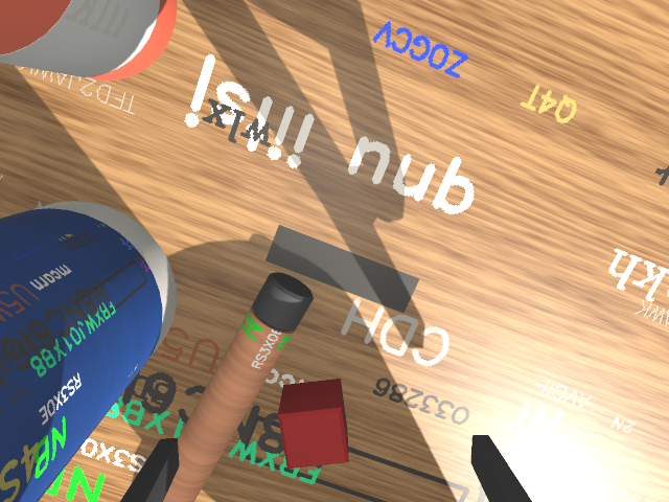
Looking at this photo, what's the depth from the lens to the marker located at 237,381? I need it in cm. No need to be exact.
roughly 16 centimetres
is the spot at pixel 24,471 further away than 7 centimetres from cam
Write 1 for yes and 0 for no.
1
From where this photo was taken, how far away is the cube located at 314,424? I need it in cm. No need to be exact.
roughly 16 centimetres
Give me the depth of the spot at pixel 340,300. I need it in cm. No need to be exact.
roughly 17 centimetres
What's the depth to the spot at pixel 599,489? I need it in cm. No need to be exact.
roughly 19 centimetres
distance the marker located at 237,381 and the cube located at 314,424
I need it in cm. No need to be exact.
roughly 3 centimetres
